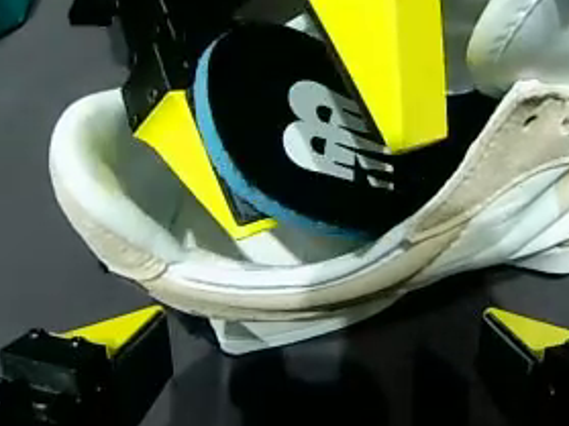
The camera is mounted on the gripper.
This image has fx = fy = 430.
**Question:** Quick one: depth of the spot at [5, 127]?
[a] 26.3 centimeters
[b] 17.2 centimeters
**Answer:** [a]

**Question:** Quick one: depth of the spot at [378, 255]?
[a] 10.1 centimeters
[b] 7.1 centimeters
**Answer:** [a]

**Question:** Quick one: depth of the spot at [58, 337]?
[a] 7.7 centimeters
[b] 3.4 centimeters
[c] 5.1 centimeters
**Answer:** [a]

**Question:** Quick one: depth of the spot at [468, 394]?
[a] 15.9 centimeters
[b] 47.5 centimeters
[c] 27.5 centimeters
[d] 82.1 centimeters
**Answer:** [a]

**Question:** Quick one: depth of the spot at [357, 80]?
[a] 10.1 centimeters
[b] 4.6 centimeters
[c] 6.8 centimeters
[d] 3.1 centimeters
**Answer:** [c]

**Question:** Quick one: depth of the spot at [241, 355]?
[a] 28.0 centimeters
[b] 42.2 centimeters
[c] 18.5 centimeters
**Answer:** [c]

